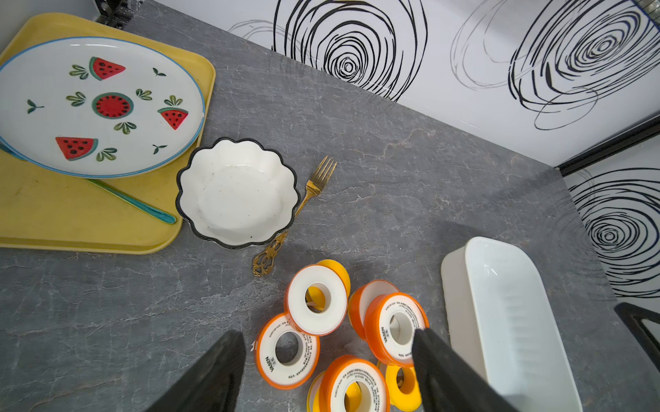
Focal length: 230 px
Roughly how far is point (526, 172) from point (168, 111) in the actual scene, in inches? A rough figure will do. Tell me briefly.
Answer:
The Euclidean distance from point (526, 172) to point (168, 111) measures 33in.
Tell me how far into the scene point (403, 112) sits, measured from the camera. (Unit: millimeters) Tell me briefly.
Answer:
Point (403, 112) lies at roughly 537mm from the camera.
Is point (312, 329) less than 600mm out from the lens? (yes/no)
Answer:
yes
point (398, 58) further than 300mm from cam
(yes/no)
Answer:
yes
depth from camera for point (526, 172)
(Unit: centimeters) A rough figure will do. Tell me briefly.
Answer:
From where the picture was taken, point (526, 172) is about 64cm away.
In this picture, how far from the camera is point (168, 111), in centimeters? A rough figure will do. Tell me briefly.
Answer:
Point (168, 111) is at a depth of 32cm.
